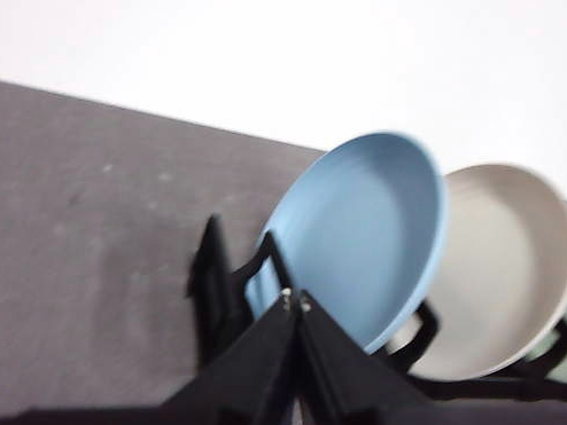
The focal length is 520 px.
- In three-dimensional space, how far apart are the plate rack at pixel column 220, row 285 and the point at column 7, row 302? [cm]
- 15.5 cm
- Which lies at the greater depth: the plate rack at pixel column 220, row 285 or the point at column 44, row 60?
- The point at column 44, row 60
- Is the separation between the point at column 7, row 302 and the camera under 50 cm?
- Yes
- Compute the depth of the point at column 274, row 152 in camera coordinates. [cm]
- 79.4 cm
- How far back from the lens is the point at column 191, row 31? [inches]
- 28.5 in
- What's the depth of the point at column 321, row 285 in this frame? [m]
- 0.432 m
